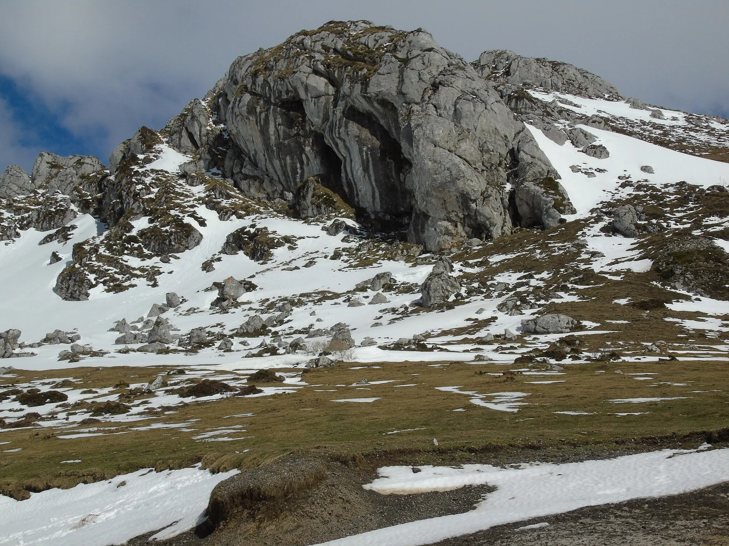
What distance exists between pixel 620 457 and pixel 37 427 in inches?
1790

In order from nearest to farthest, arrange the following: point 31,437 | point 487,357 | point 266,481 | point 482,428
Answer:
1. point 266,481
2. point 482,428
3. point 31,437
4. point 487,357

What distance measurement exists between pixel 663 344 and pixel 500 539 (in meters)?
61.4

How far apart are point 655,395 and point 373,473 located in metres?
24.7

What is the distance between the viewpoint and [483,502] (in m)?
13.7

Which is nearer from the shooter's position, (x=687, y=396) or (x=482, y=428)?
(x=482, y=428)

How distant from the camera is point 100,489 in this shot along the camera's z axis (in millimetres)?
20125

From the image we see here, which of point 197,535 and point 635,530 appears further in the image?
point 197,535

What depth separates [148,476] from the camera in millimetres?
20463

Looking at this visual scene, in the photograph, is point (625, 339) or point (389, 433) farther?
point (625, 339)

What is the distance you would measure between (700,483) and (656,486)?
107cm

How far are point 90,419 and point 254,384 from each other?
19.3m

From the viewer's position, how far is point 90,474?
21.4 m

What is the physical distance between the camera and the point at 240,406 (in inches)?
1664

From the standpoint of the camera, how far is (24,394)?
5415 centimetres

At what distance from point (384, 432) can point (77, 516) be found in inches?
557

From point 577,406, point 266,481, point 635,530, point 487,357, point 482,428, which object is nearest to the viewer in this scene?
point 635,530

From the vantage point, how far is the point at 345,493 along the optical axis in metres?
14.6

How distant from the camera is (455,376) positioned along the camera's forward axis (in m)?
51.8

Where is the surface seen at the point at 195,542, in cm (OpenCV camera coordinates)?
(-529, 846, 1399)

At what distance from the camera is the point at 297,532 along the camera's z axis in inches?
509

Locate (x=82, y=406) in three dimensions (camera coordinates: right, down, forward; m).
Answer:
(-30.73, 14.62, 48.79)

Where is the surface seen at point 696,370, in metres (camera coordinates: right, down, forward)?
(32.43, 9.62, 43.96)
